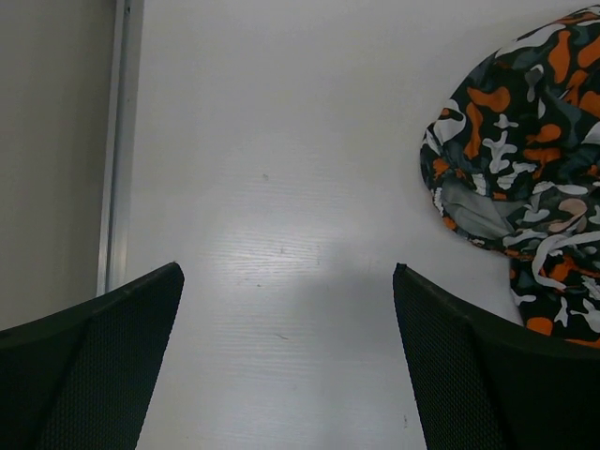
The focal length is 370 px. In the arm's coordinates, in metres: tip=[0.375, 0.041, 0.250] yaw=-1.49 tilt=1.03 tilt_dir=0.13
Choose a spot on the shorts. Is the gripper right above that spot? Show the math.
Shorts: at (525, 159)
Spot straight below the gripper: (316, 277)
Offset right in the picture ≈ 0.204 m
Offset up in the picture ≈ 0.112 m
Picture right, in the arm's axes = (cos(yaw), sin(yaw)) = (cos(-1.49), sin(-1.49)) = (0.081, -0.997)
Picture up, in the arm's axes = (-sin(yaw), cos(yaw)) = (0.997, 0.081)
Move = offset right × picture right + offset up × picture up = 0.204 × (0.081, -0.997) + 0.112 × (0.997, 0.081) = (0.128, -0.194) m
Target = tip + move = (0.375, 0.041) + (0.128, -0.194) = (0.503, -0.153) m
Length of the move = √(0.128² + (-0.194)²) = 0.232 m
Lined up (within 0.02 m)? 0.232 ≥ 0.02, so no
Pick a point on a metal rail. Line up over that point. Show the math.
Metal rail: at (117, 150)
Spot straight below the gripper: (316, 277)
Offset right in the picture ≈ -0.233 m
Offset up in the picture ≈ 0.146 m
Picture right, in the arm's axes = (cos(yaw), sin(yaw)) = (cos(-1.49), sin(-1.49)) = (0.081, -0.997)
Picture up, in the arm's axes = (-sin(yaw), cos(yaw)) = (0.997, 0.081)
Move = offset right × picture right + offset up × picture up = -0.233 × (0.081, -0.997) + 0.146 × (0.997, 0.081) = (0.127, 0.244) m
Target = tip + move = (0.375, 0.041) + (0.127, 0.244) = (0.502, 0.285) m
Length of the move = √(0.127² + 0.244²) = 0.275 m
Already lined up (within 0.02 m)? 0.275 ≥ 0.02, so no
